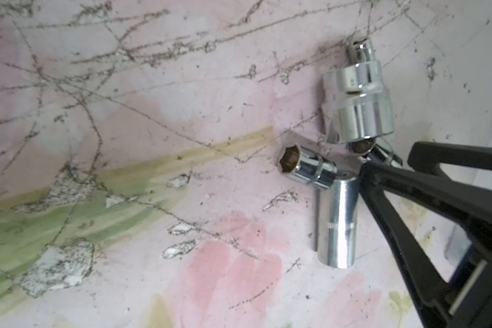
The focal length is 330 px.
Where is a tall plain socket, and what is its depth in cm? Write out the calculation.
Position in the image: (338, 201)
Edges: (333, 267), (340, 172)
Size in pixels = √((340 - 333)² + (267 - 172)²) = 95 px
Actual size ≈ 4.8 cm
Depth = focal length × actual size / size in pixels = 330 × 4.8 / 95 = 16.7 cm
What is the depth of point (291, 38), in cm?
15.8
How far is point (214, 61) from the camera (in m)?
0.143
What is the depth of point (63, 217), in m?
0.127
